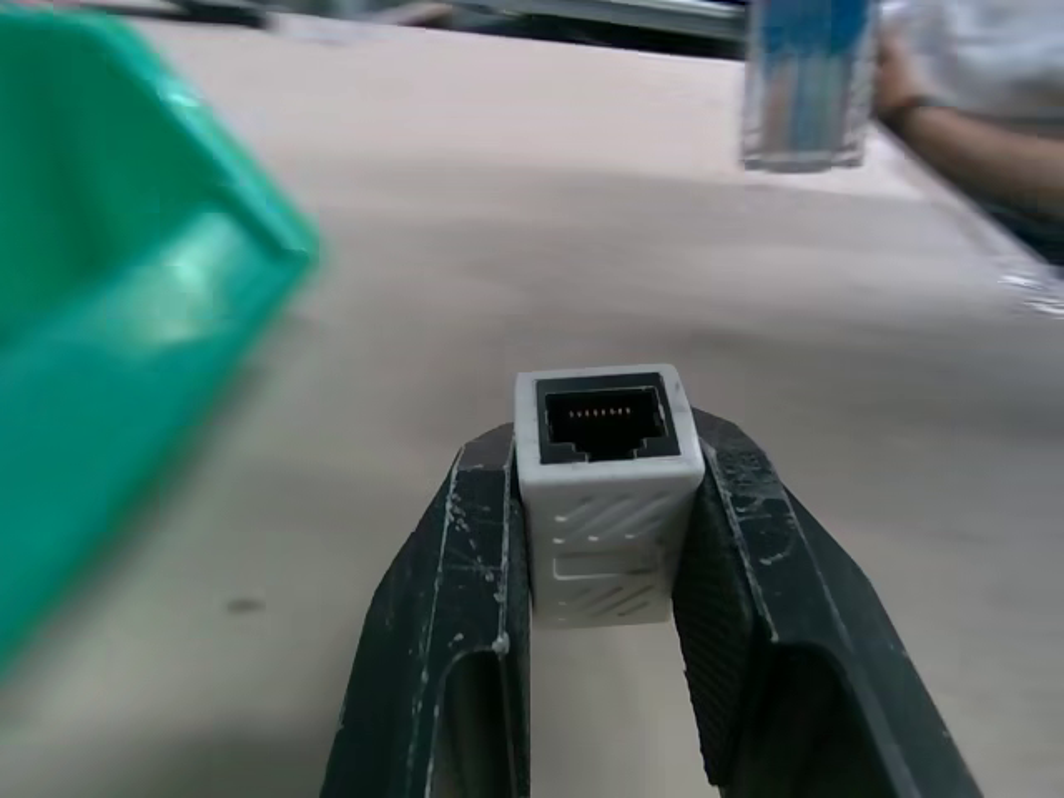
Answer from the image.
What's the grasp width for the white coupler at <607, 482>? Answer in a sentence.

The physical width of the white coupler at <607, 482> comes out to 20 mm.

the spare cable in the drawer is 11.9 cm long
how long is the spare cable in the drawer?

11.9 cm

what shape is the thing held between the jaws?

a rectangular block

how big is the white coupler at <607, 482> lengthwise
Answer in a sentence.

Based on the photo, the length of the white coupler at <607, 482> is estimated at 34 mm.

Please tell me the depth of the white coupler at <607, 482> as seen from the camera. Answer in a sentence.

From the viewpoint of this photo, the white coupler at <607, 482> is 73 mm away.

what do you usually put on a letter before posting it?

a stamp

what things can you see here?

gripper jaws, ethernet coupler, green container, clear object, table, person's arm

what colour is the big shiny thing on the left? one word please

green

